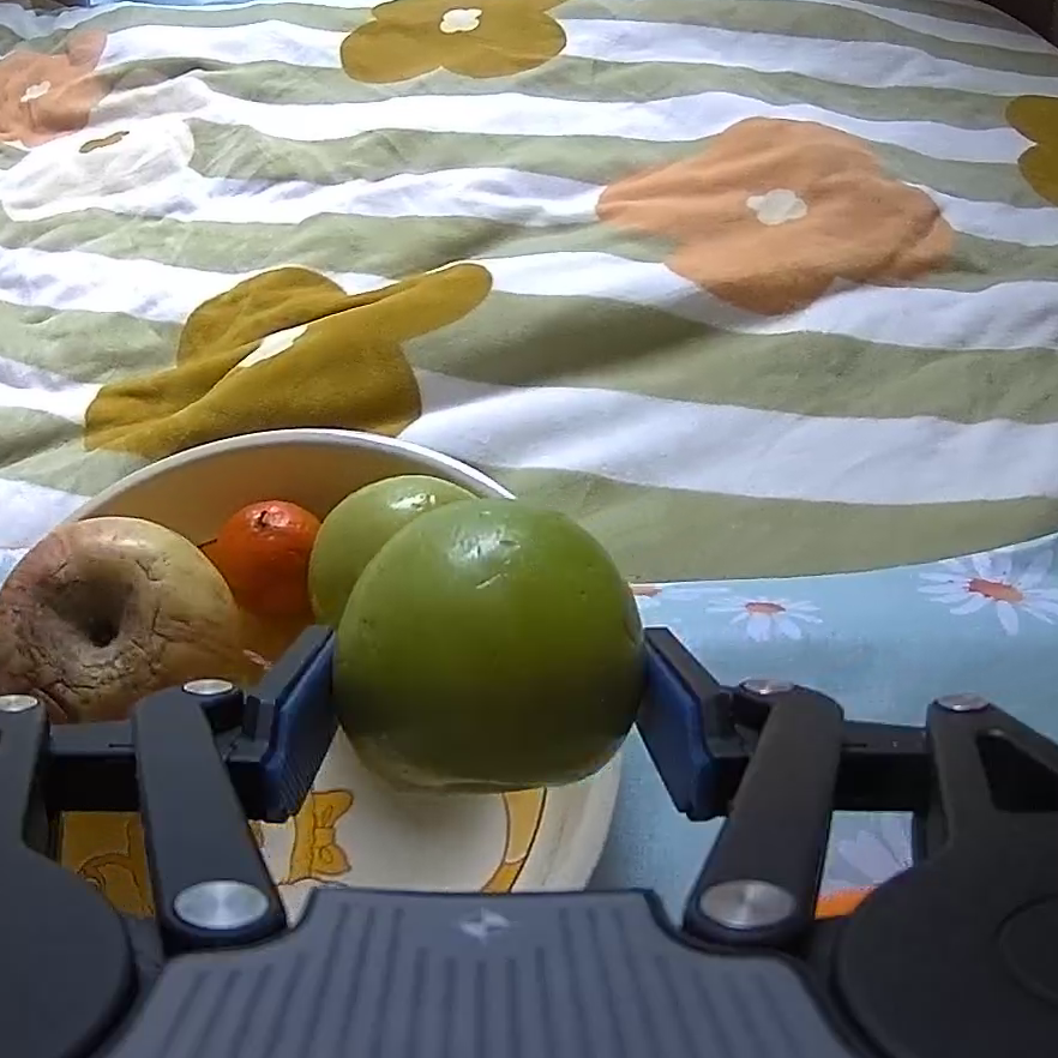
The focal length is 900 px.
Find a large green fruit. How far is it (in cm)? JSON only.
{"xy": [493, 636], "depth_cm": 11.4}
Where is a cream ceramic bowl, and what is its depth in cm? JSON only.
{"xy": [360, 830], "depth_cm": 22.4}
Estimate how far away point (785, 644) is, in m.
0.252
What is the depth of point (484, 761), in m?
0.116
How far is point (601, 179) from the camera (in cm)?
74.3
